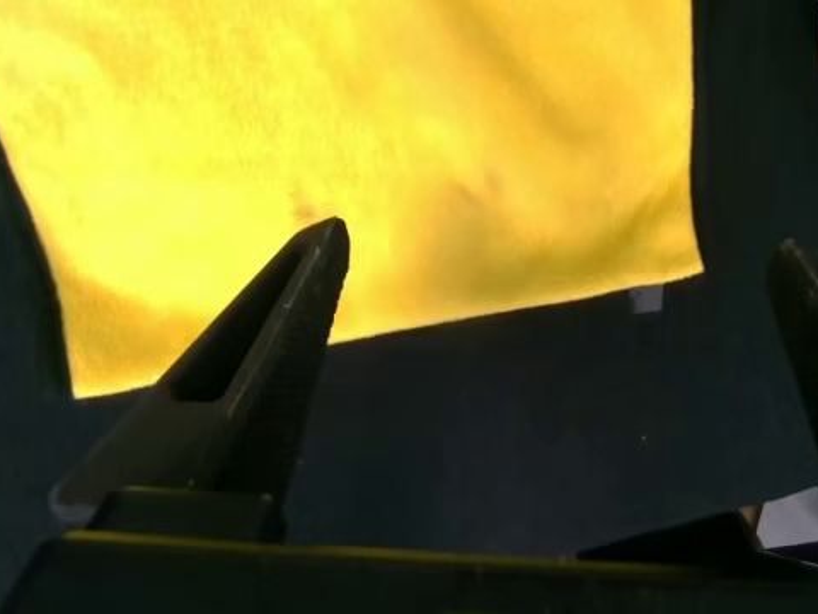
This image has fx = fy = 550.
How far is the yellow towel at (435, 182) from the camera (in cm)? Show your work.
Physical size ≈ 27.8 cm
Opposite edges: (24, 199), (689, 173)
Size in pixels = sqrt((689 - 24)^2 + (199 - 173)^2) = 666 px
Depth = focal length * physical size / size in pixels = 550 * 27.8 / 666 = 23.0 cm
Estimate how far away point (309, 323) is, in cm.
11.0
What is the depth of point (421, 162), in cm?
23.2
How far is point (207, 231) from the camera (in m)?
0.22
